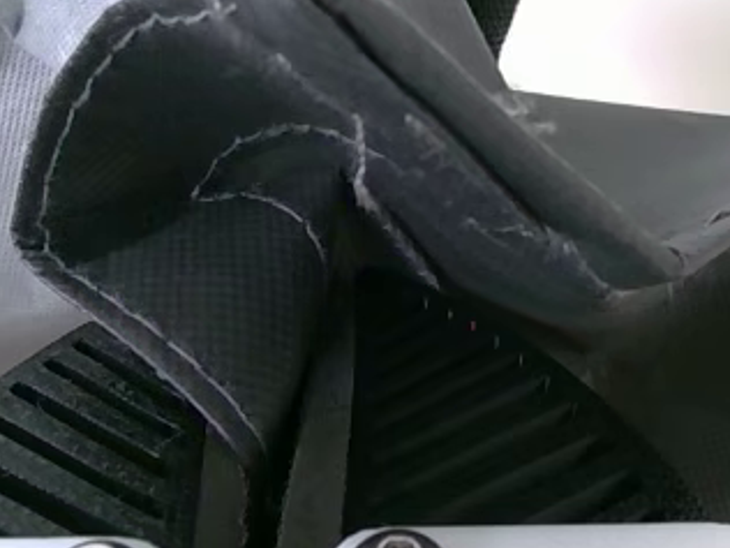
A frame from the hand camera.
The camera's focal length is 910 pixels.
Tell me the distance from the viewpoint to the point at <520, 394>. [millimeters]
92 millimeters
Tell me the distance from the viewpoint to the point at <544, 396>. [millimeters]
92 millimeters
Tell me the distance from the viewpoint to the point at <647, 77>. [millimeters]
434 millimeters
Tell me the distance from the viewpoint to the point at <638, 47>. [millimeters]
419 millimeters
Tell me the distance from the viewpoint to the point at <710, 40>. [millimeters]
389 millimeters
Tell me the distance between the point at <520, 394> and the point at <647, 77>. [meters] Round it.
0.38 meters
